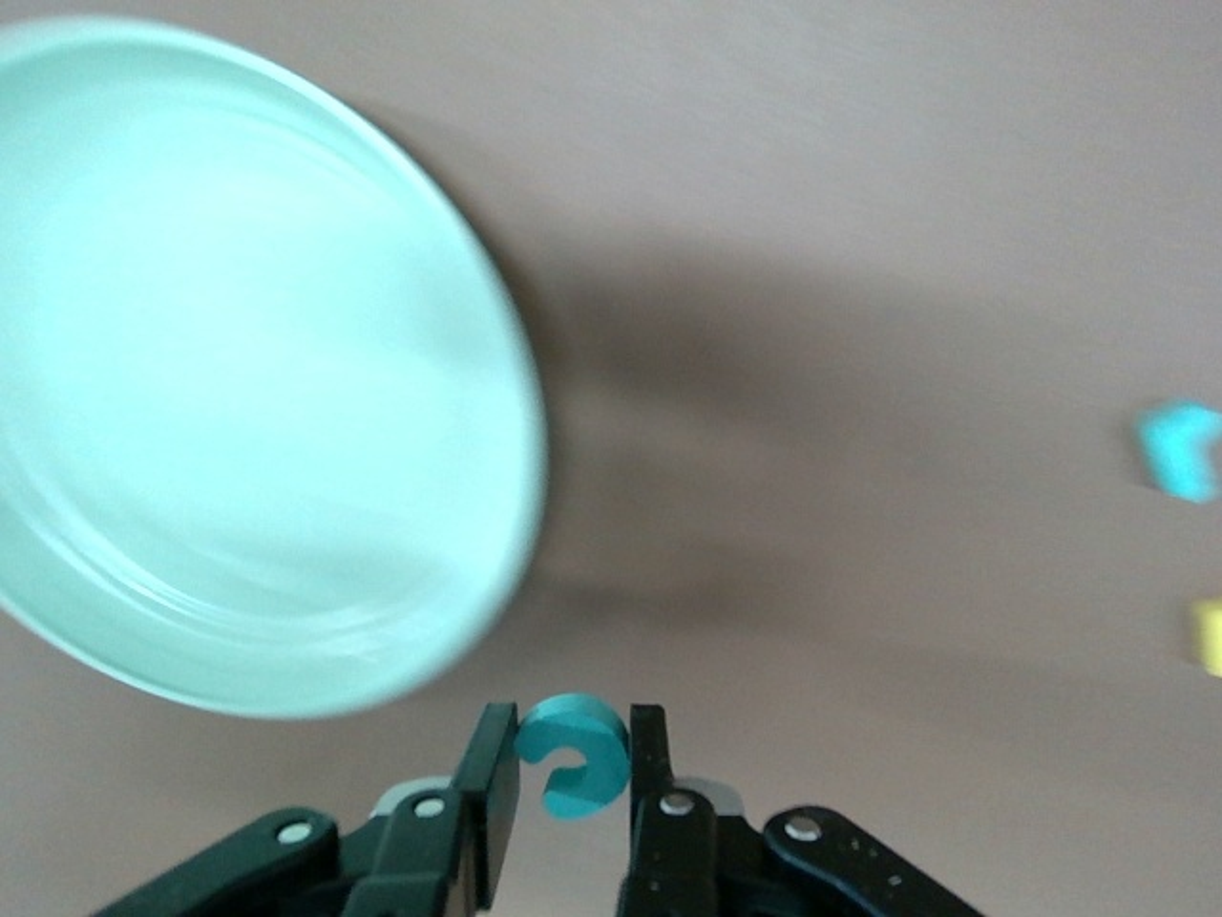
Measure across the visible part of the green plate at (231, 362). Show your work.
Physical size ≈ 19.1 cm
Opposite edges: (273, 63), (273, 717)
Size in pixels = 717 - 63 = 654 px
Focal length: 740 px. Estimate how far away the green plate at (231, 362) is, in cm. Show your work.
Depth = focal length · physical size / size in pixels = 740 · 19.1 / 654 = 21.6 cm
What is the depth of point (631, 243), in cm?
20.1
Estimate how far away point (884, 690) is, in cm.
24.5
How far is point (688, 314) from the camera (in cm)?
20.7
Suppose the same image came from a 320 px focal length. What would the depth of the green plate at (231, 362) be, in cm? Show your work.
Depth = focal length · physical size / size in pixels = 320 · 19.1 / 654 = 9.3 cm
